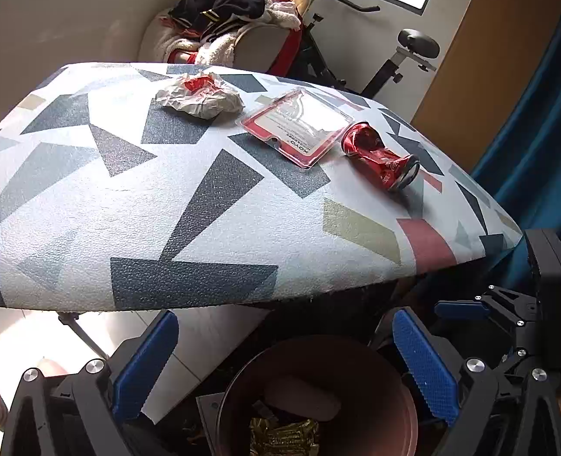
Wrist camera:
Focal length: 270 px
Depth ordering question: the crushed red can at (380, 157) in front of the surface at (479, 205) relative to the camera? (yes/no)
Yes
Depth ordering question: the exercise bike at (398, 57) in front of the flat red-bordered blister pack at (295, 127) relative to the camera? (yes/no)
No
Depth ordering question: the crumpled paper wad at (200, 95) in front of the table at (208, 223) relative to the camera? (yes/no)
No
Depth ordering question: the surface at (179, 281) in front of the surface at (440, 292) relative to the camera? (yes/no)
Yes
